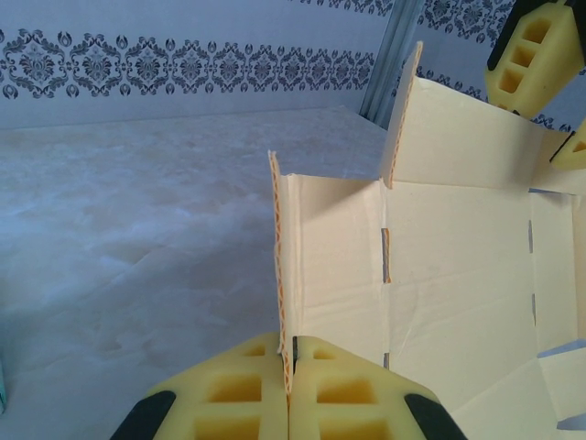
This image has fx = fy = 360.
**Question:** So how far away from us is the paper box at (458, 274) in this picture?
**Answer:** 161 mm

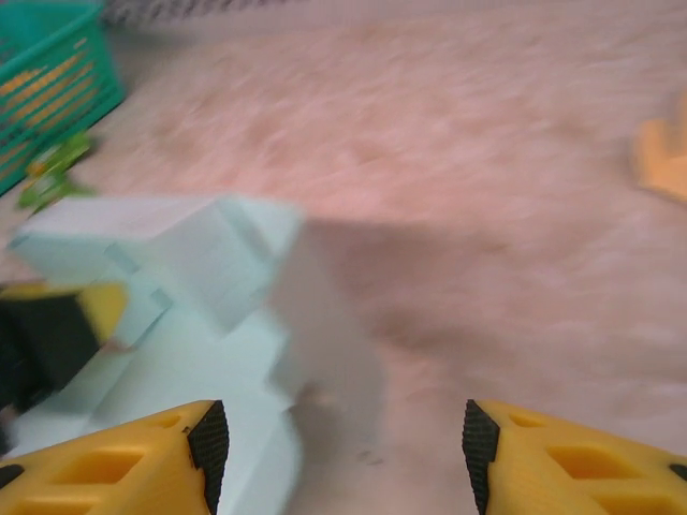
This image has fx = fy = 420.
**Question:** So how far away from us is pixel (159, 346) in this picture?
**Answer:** 284 mm

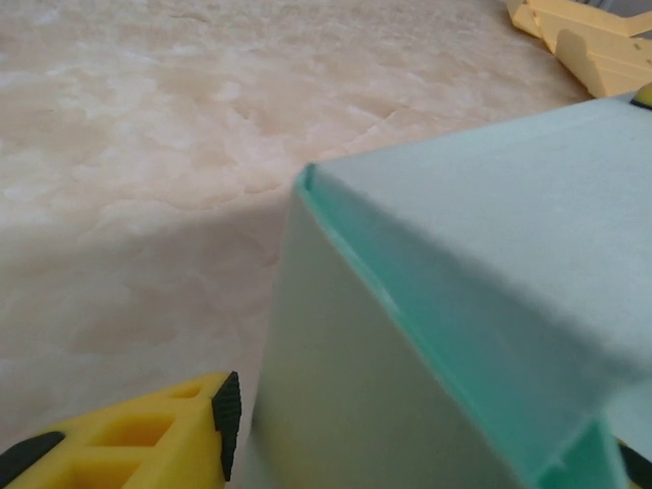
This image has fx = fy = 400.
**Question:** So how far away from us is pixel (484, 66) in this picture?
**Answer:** 372 mm

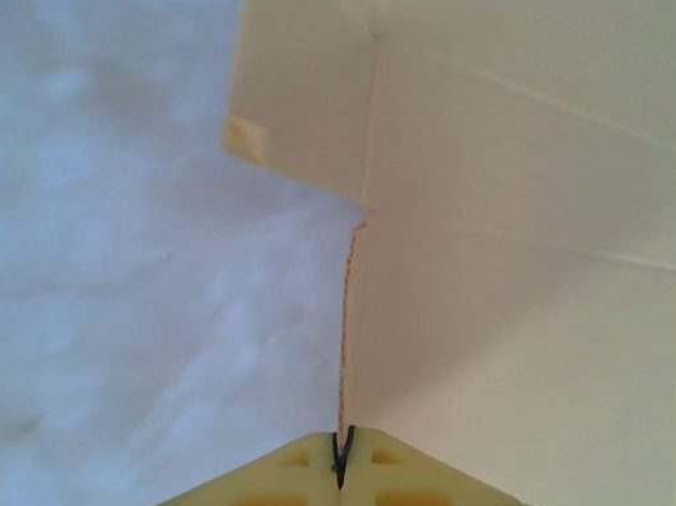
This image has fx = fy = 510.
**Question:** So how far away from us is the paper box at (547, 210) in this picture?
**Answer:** 193 mm

